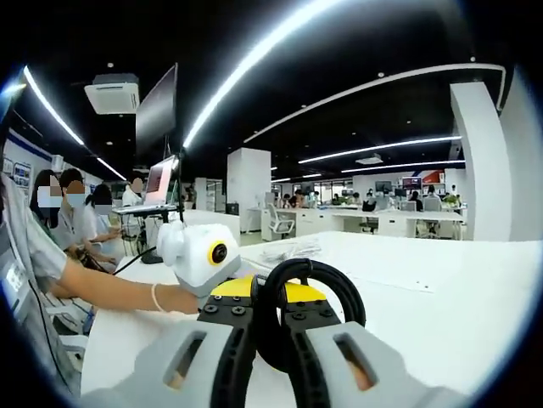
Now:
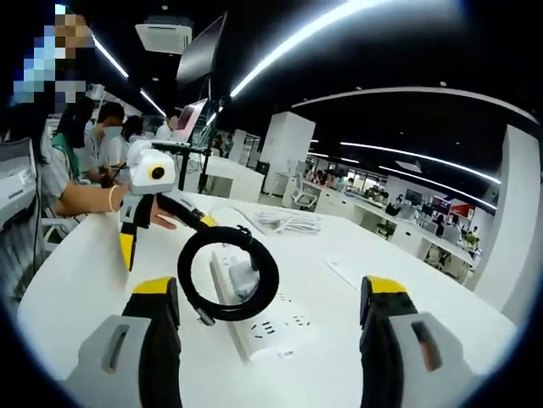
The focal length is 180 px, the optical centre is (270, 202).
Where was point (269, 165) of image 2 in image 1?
[238, 204]
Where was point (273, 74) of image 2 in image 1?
[220, 114]
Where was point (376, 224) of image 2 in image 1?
[358, 225]
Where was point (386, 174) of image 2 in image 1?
[350, 176]
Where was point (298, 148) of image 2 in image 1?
[260, 180]
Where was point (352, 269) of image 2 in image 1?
[365, 269]
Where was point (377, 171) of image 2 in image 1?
[341, 176]
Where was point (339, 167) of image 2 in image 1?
[305, 185]
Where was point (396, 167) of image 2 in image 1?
[358, 165]
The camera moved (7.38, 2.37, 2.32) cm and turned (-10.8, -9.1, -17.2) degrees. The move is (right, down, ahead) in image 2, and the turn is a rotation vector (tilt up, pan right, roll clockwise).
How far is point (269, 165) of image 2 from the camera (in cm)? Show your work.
Same point in image 1: (238, 204)
Lens distortion: small
Corrected for the turn = (238, 204) rotated by (10.8, 9.1, 17.2) degrees = (272, 165)
Parallax in x = 272 − 269 = 3 px, too small to triangulate
Depth by eye ≈ 487.3 cm
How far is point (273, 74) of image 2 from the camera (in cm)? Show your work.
Same point in image 1: (220, 114)
Lens distortion: too large to triangulate
Depth by eye ≈ 305.1 cm
